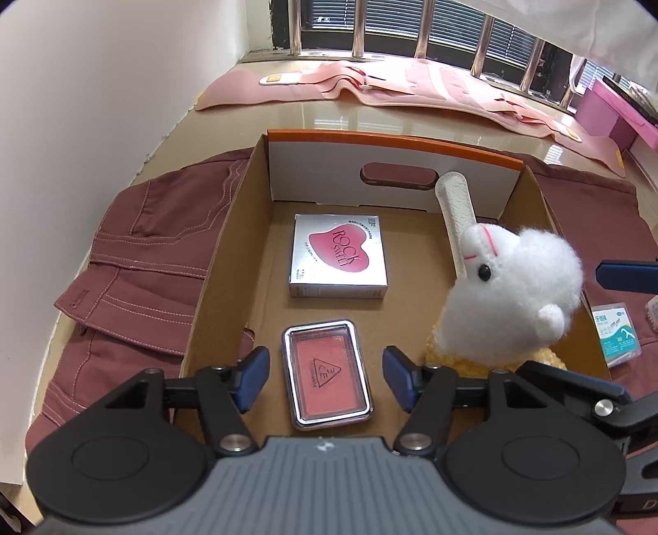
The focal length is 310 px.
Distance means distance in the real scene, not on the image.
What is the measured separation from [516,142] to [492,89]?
0.209 m

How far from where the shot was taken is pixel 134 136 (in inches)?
11.70

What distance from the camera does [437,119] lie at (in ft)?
1.282

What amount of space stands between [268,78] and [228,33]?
179mm

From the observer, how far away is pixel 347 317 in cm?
21.3

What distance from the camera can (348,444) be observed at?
5.9 centimetres

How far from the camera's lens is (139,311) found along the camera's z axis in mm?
203

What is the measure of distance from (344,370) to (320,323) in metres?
0.033

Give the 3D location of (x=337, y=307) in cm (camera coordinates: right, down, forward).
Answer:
(0.6, 2.1, 21.7)

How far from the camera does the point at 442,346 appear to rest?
0.155 m

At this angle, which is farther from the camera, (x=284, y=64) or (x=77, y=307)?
(x=284, y=64)

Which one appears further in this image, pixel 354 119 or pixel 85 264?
pixel 354 119

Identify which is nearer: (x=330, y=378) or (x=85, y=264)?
(x=330, y=378)

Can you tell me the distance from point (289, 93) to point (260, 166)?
28.6 centimetres

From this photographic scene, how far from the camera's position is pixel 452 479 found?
4.5 centimetres

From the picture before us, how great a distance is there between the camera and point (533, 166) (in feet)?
1.055

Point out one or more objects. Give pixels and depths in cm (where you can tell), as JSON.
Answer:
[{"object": "white insole", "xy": [455, 206], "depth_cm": 22.2}, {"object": "small blue-green packet", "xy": [617, 333]}, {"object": "pink blush compact", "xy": [327, 385], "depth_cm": 17.6}, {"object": "cardboard box", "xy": [230, 264], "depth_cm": 17.6}, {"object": "white-and-yellow plush toy", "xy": [514, 296], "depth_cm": 10.4}]

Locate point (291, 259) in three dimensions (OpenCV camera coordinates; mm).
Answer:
(-26, -13, 218)
